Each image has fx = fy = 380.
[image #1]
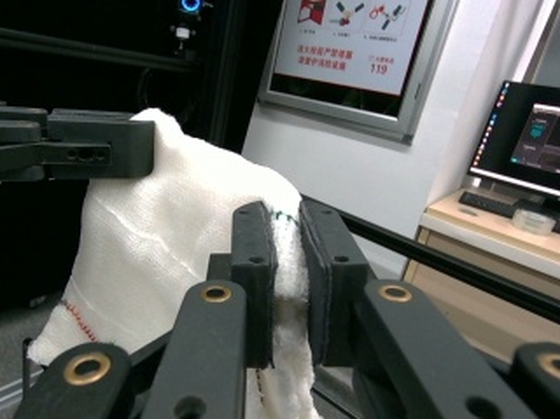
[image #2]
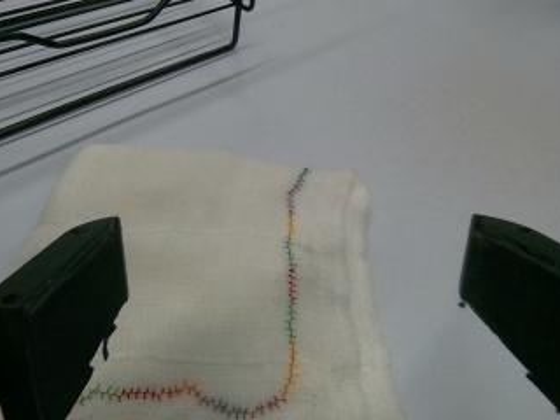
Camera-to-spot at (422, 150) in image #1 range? roughly 119.6 centimetres
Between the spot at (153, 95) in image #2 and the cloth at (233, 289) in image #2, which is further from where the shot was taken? the spot at (153, 95) in image #2
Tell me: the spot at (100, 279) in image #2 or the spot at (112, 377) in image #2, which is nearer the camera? the spot at (100, 279) in image #2
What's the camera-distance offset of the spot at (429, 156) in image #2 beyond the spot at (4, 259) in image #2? roughly 7.6 centimetres
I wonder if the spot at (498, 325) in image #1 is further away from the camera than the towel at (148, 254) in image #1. yes
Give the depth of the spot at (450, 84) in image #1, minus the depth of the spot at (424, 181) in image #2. 91.8 centimetres
